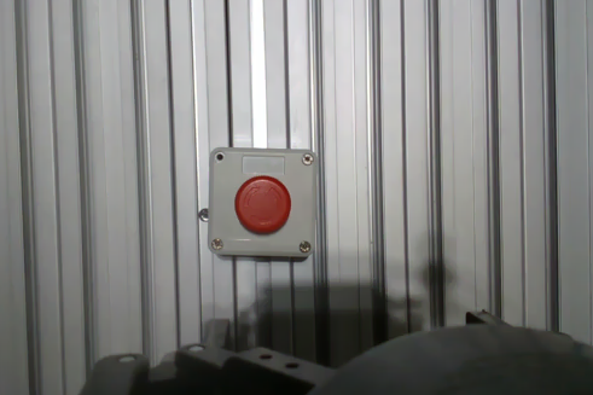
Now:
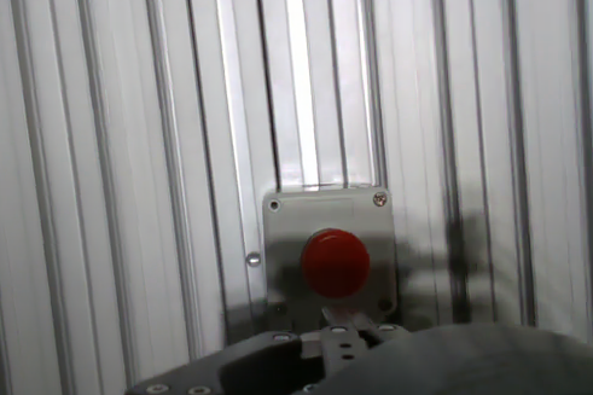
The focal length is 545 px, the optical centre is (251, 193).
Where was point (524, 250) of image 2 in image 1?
[436, 224]
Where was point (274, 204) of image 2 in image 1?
[220, 156]
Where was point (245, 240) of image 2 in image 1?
[199, 199]
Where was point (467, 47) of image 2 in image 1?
[398, 48]
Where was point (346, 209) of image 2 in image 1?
[278, 164]
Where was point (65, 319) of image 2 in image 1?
[35, 255]
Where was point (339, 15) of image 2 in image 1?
[293, 11]
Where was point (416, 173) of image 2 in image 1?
[348, 151]
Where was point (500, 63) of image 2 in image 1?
[424, 63]
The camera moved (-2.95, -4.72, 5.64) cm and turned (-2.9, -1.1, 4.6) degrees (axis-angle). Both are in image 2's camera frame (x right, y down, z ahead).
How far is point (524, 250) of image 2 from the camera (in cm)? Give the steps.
Same point in image 1: (436, 224)
Lens distortion: small
With the camera's turn undone = (436, 224) rotated by (2.9, 1.1, -4.6) degrees = (448, 181)
Parallax in x = 448 - 524 = -76 px
Pixels from centre = 448 - 251 = 197 px
Depth = (focal length * move right - pixels from centre * move ahead) / parallax = (545 * (-2.95) - 197 * 5.64) / (-76) = (-1607.75 - 1111.08) / (-76) = -2718.83 / (-76) = 35.8 cm
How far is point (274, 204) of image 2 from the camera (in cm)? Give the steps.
Same point in image 1: (220, 156)
Lens distortion: small
With the camera's turn undone = (220, 156) rotated by (2.9, 1.1, -4.6) degrees = (226, 130)
Parallax in y = 130 - 204 = -74 px
Pixels from centre = 130 - 193 = -63 px
Depth = (focal length * move down - pixels from centre * move ahead) / parallax = (545 * (-4.72) - (-63) * 5.64) / (-74) = (-2572.4 - (-355.32)) / (-74) = -2217.08 / (-74) = 30.0 cm
